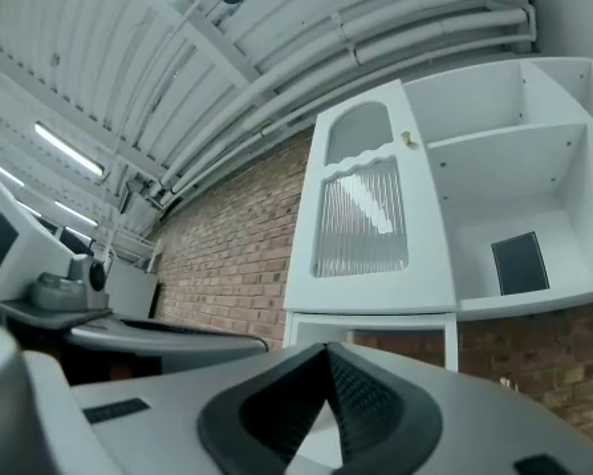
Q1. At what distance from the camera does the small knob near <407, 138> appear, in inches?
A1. 13.4 inches.

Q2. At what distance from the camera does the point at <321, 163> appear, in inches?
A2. 19.8 inches.

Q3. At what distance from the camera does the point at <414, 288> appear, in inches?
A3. 9.6 inches.

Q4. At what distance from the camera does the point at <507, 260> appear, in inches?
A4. 9.4 inches.

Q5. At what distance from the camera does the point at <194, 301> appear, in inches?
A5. 52.0 inches.

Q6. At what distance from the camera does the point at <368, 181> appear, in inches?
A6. 15.5 inches.

